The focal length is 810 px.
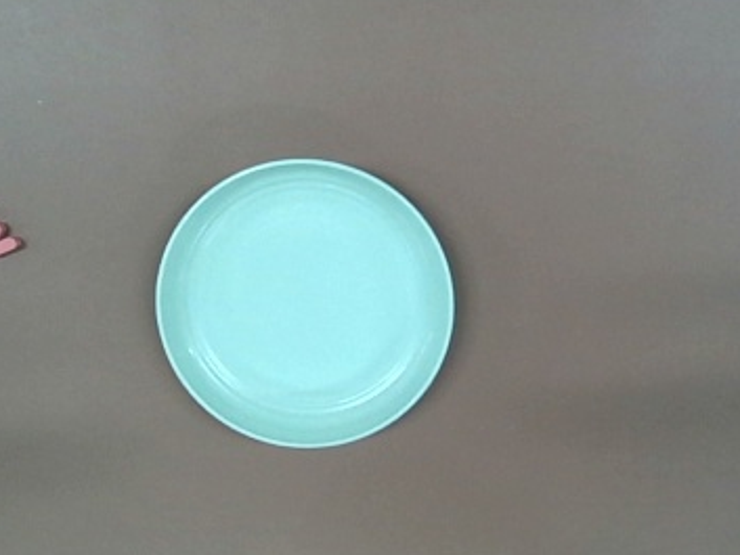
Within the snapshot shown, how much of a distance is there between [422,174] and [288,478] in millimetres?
241

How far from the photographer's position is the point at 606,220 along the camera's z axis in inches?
21.72

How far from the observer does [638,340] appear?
56.7cm

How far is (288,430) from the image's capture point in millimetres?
570

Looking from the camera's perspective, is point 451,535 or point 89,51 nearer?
point 89,51

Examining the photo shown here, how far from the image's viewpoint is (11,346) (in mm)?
579

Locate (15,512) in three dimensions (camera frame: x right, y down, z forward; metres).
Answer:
(-0.263, 0.175, 0.604)

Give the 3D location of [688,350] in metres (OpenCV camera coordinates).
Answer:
(0.226, 0.052, 0.567)

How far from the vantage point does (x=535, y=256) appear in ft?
1.828

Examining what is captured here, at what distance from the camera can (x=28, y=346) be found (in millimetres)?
579

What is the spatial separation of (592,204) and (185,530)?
0.379 metres

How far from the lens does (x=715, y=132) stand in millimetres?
539

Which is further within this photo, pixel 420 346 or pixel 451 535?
pixel 451 535

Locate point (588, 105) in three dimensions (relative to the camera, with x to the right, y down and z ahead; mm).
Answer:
(145, -114, 537)

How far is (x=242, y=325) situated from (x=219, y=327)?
0.63 inches

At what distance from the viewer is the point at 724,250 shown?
553mm

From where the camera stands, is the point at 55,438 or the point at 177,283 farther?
the point at 55,438

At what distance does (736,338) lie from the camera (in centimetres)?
56.4

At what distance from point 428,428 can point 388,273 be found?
119 mm

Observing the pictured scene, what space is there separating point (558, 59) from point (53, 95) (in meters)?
0.334

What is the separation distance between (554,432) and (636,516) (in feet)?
0.302
